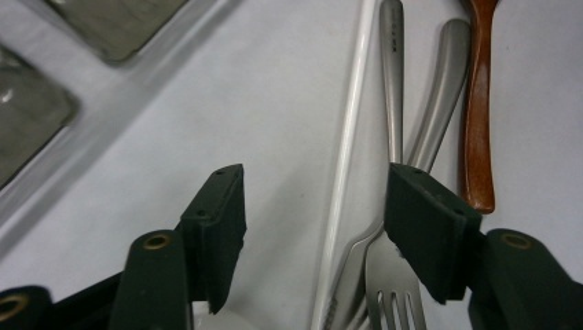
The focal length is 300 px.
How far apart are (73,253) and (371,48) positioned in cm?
17.9

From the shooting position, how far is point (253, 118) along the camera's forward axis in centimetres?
15.2

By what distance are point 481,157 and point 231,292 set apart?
135 mm

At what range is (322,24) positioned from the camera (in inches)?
6.54

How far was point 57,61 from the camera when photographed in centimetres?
15.2

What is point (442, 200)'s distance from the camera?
0.074 meters

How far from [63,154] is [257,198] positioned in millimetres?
96

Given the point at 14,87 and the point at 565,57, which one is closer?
the point at 14,87

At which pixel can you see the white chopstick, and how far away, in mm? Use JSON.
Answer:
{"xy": [347, 158], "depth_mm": 150}

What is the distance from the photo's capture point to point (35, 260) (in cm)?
13.2

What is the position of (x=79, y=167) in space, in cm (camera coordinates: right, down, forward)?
(-10.1, 0.1, 14.2)

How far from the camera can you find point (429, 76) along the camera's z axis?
16.2 centimetres

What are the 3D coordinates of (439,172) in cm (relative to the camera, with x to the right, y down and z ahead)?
(7.5, 0.4, 15.0)

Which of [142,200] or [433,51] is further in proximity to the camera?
[433,51]

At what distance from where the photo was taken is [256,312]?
132 mm

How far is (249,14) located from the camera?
16.5 centimetres

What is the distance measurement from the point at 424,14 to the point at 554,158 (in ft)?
0.346
